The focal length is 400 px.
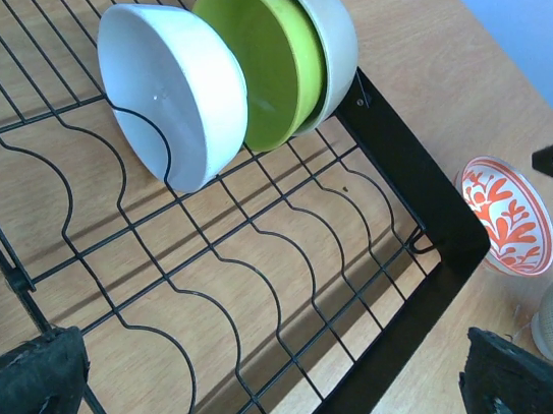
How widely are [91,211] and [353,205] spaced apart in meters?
0.215

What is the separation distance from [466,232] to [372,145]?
11.0cm

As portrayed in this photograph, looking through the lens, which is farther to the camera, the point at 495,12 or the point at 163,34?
the point at 495,12

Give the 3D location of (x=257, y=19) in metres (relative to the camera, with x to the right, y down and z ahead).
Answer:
(-0.014, -0.132, 0.281)

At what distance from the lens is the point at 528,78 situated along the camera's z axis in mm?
653

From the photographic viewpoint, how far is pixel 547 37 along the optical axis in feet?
2.006

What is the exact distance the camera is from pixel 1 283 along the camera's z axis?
0.221 metres

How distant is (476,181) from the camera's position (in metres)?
0.388

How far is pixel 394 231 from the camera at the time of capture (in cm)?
36.6

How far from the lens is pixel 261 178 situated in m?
0.326

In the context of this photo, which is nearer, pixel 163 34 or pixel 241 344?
pixel 163 34

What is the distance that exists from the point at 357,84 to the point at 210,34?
15.2 centimetres

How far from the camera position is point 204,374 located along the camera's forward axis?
249mm

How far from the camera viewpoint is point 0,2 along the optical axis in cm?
28.5

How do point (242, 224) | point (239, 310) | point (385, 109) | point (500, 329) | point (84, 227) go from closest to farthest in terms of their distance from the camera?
point (84, 227) → point (239, 310) → point (242, 224) → point (385, 109) → point (500, 329)

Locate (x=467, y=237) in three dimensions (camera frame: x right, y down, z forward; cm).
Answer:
(16.1, 2.6, 33.6)

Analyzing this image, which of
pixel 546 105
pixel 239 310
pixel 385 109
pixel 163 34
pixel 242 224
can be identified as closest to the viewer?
pixel 163 34

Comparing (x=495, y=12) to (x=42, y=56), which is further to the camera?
(x=495, y=12)

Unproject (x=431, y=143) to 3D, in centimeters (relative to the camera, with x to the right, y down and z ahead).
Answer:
(17.1, -7.0, 44.4)

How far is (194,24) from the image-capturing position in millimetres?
211

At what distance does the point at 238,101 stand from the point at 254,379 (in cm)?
17.8

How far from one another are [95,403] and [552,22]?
74.6 centimetres

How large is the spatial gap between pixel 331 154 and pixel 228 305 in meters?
0.173
